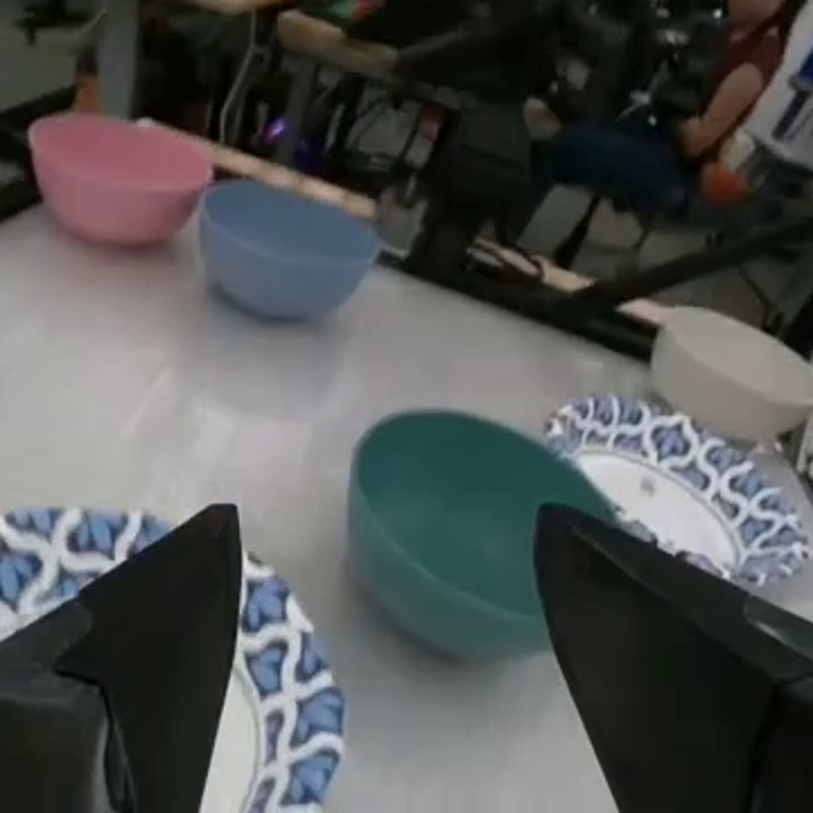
> Are the gripper fingertips closer than 80 cm to the dark green bowl located at x=452, y=477?
Yes.
